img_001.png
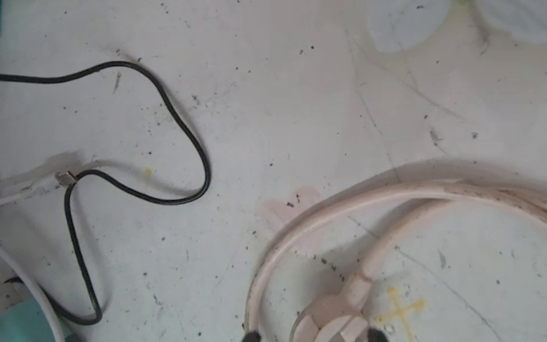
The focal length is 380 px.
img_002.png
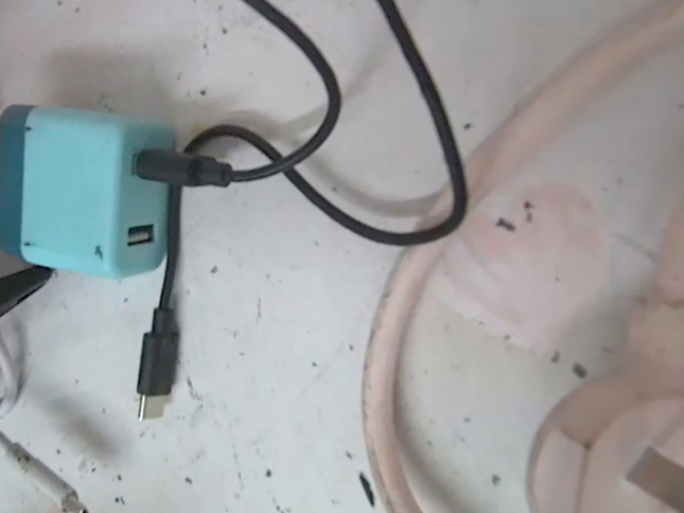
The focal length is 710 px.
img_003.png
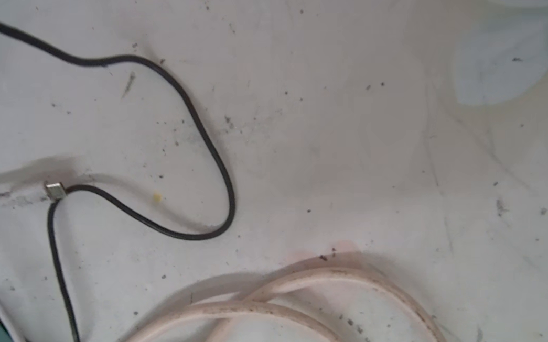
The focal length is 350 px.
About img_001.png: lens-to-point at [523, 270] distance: 16 cm
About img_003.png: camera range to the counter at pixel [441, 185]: 17 cm
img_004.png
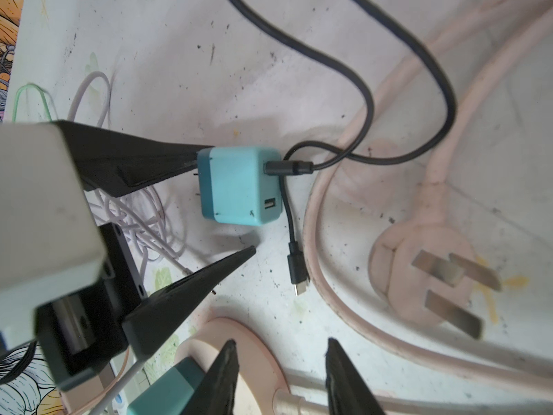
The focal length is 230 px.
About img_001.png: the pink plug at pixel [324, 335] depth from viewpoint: 17 cm
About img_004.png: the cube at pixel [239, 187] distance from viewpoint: 13 cm
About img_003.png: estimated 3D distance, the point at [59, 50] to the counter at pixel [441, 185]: 18 cm
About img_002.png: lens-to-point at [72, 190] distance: 18 cm
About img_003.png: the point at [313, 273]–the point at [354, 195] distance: 4 cm
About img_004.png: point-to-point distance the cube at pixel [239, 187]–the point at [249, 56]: 8 cm
